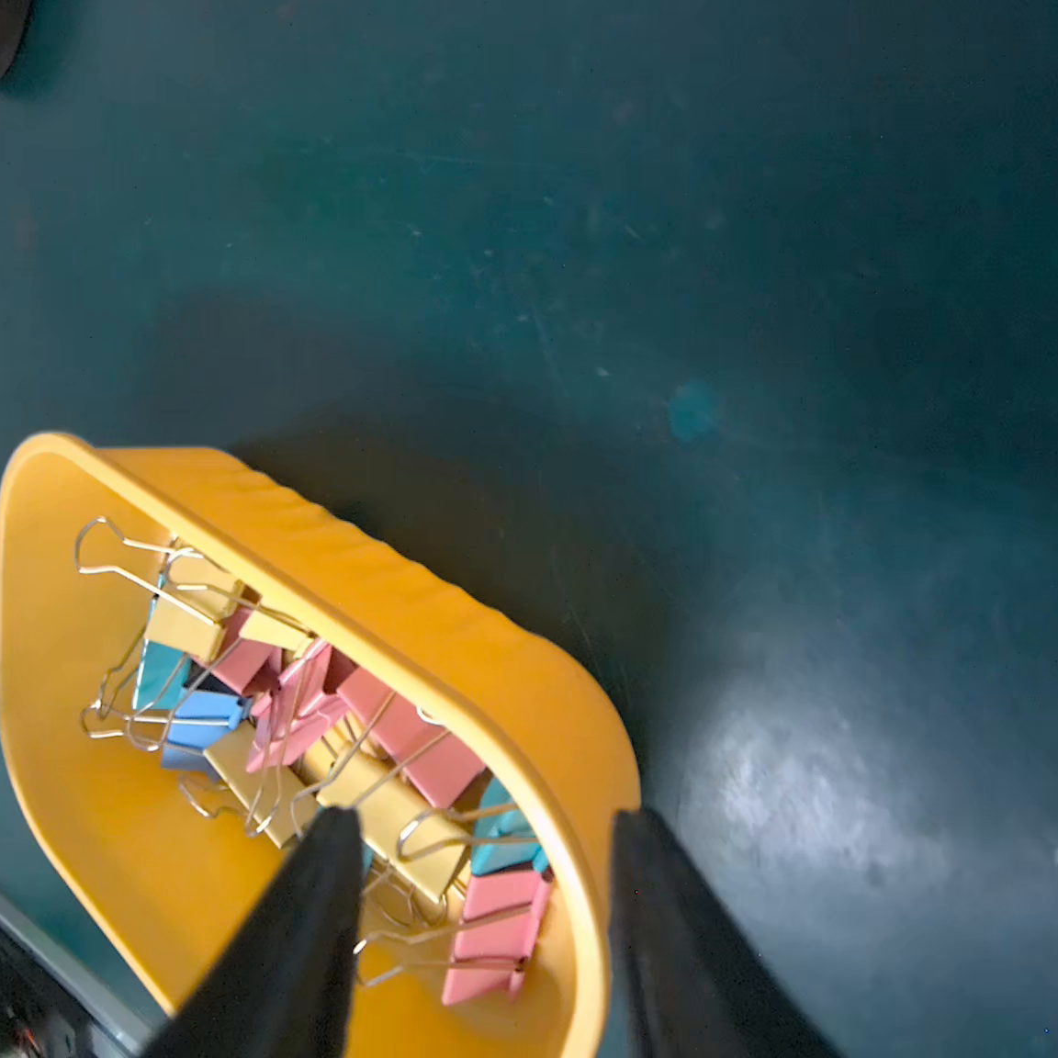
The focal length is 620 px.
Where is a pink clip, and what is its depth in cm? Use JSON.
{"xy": [445, 769], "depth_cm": 19.3}
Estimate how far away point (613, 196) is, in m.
0.164
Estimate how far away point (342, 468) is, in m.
0.223
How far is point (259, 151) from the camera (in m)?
0.227
